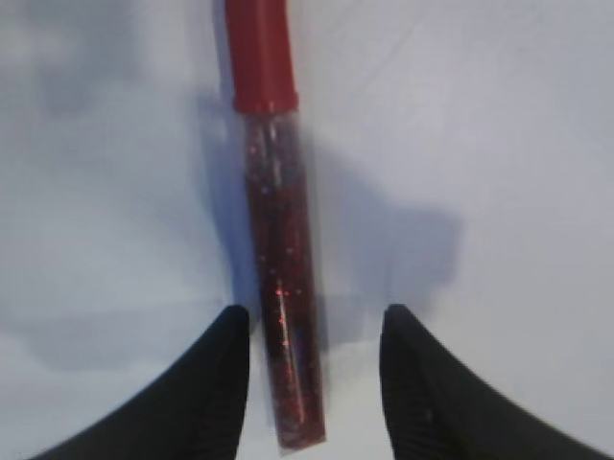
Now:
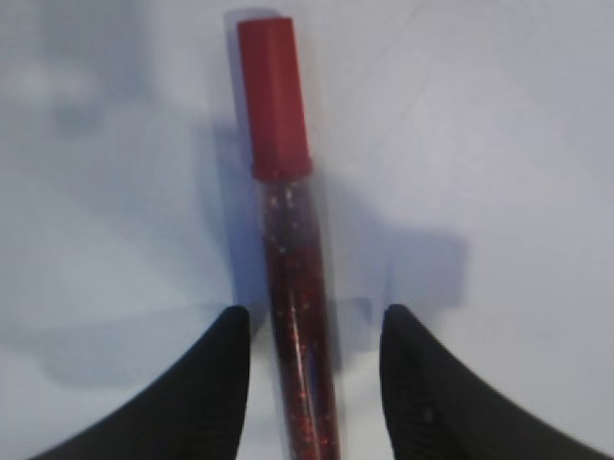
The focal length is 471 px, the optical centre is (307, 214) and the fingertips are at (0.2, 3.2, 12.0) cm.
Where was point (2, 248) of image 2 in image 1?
out of view
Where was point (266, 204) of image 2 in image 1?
[248, 140]
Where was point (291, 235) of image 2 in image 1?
[274, 174]
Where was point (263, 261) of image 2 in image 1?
[247, 212]
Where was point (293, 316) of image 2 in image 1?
[276, 260]
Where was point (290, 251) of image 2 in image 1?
[273, 192]
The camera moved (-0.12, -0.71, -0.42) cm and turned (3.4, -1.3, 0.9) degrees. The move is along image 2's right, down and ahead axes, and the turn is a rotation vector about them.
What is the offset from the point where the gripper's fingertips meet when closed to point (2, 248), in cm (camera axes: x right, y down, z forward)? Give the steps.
Same point in image 1: out of view, so can't triangulate
Estimated depth: about 11.2 cm
Right of the camera = (x - centre x) * depth / focal length = (2 - 307) * 11.2 / 471 = -7.3 cm
Down from the camera = (y - centre y) * depth / focal length = (248 - 214) * 11.2 / 471 = 0.8 cm
Offset = (right, down, depth) - fingertips = (-7.3, 0.8, 11.2) - (0.2, 3.2, 12.0) = (-7.5, -2.4, -0.8) cm
If I closed now, would that point be between the fingertips? no
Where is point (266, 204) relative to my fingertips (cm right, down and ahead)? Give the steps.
Same point in image 1: (248, 140)
Lens distortion: small
With the camera's turn undone = (248, 140) rotated by (-3.4, 1.3, -0.9) degrees = (258, 169)
Parallax in y = 169 - 204 = -35 px
Pixels from centre = 169 - 214 = -45 px
Depth = (focal length * move down - pixels from centre * move ahead) / parallax = (471 * (-0.71) - (-45) * (-0.42)) / (-35) = (-334.41 - 18.9) / (-35) = -353.31 / (-35) = 10.1 cm
Right of the camera = (x - centre x) * depth / focal length = (266 - 307) * 10.1 / 471 = -0.9 cm
Down from the camera = (y - centre y) * depth / focal length = (204 - 214) * 10.1 / 471 = -0.2 cm
Offset = (right, down, depth) - fingertips = (-0.9, -0.2, 10.1) - (0.2, 3.2, 12.0) = (-1.1, -3.4, -1.9) cm
If I closed now, would that point be between the fingertips? no
